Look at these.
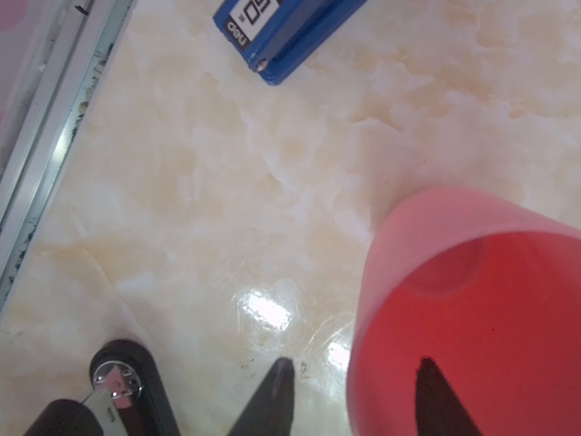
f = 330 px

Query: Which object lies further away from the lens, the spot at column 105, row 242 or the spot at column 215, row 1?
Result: The spot at column 105, row 242.
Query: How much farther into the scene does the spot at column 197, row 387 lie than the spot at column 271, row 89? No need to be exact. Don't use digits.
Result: Two inches.
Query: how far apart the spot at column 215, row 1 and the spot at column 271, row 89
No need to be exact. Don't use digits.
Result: Two inches.
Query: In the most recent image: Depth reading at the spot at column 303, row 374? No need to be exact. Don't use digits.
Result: Eight inches.
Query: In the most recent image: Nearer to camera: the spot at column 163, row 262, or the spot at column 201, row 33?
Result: The spot at column 201, row 33.
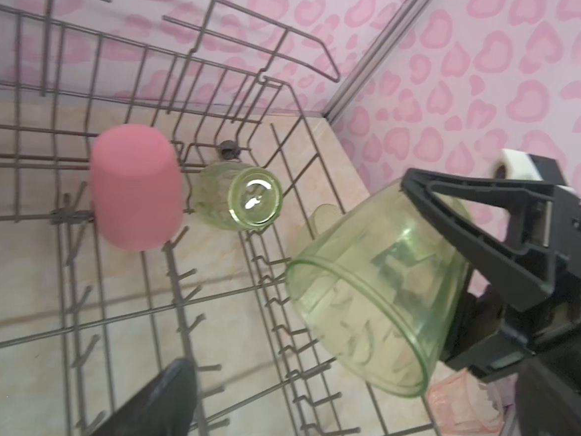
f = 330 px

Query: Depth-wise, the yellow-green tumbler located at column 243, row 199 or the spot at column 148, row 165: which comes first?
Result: The spot at column 148, row 165.
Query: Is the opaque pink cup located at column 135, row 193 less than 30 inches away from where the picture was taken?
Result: Yes.
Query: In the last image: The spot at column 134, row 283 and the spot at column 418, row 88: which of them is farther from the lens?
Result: The spot at column 418, row 88.
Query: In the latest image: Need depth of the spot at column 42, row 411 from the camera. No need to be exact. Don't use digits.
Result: Thirteen inches.
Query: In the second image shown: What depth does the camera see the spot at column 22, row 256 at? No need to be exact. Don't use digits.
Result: Fifteen inches.
